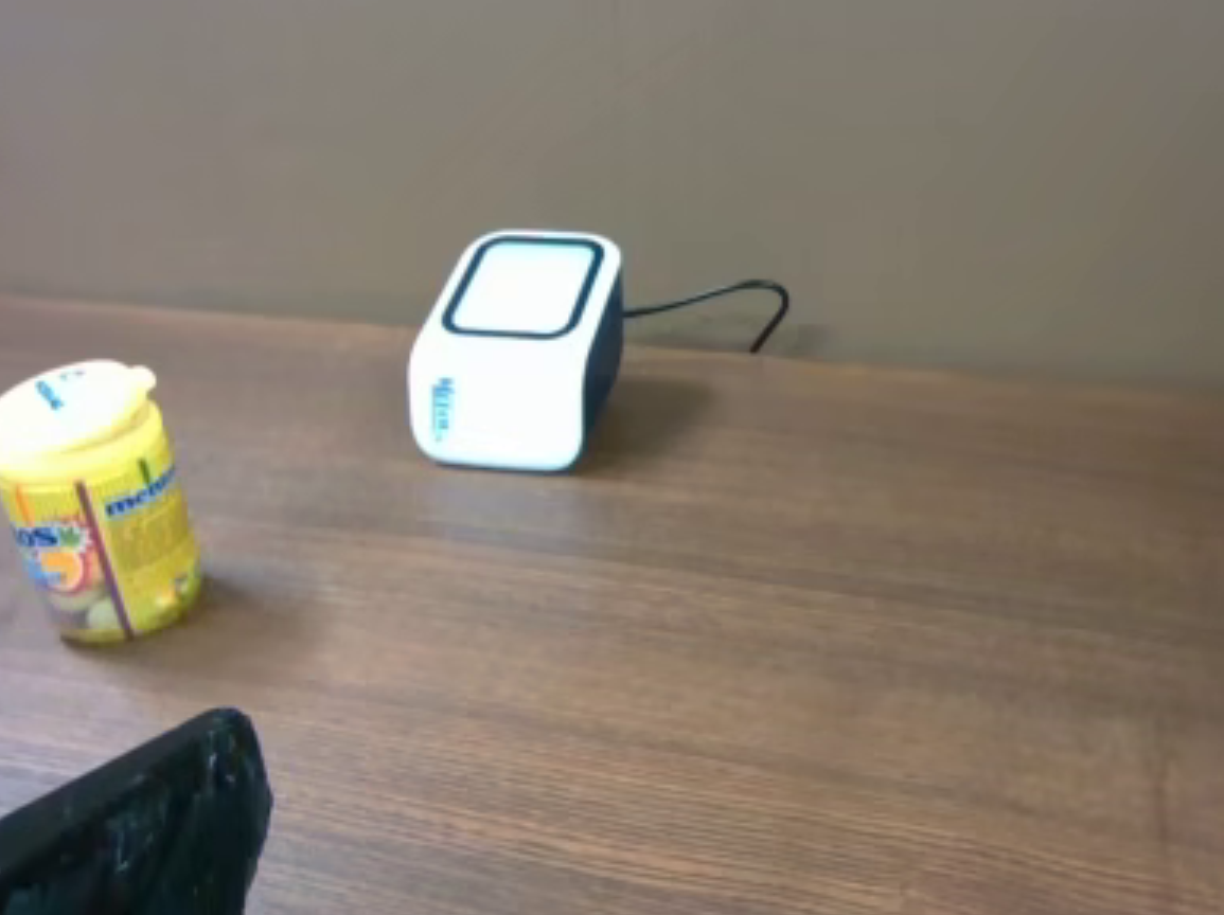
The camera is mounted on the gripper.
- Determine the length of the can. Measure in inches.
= 4.2
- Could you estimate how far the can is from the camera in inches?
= 14.3
